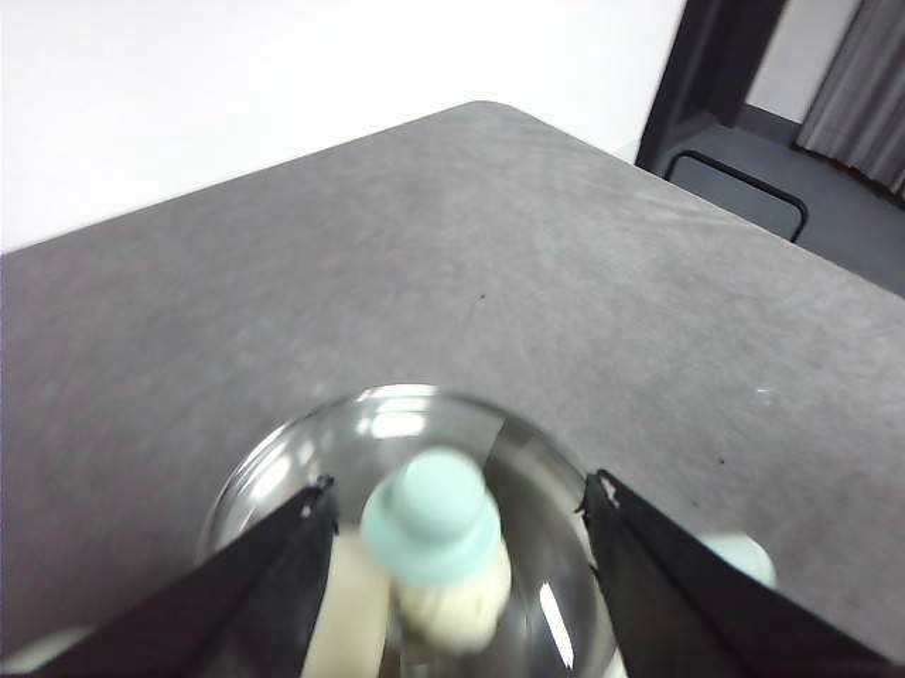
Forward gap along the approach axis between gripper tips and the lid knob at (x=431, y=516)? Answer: 7.1cm
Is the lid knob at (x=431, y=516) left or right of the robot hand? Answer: left
